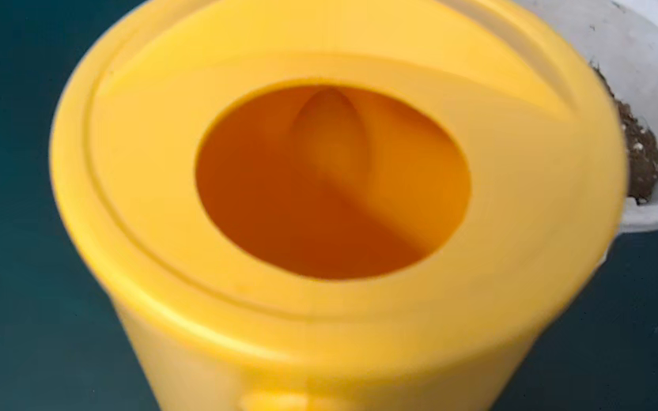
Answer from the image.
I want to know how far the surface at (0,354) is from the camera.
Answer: about 337 mm
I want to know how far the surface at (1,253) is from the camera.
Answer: about 371 mm
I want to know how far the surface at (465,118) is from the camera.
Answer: about 95 mm
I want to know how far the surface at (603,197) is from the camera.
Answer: about 82 mm
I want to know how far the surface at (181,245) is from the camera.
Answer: about 71 mm
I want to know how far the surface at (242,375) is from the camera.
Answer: about 65 mm
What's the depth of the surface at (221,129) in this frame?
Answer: about 89 mm
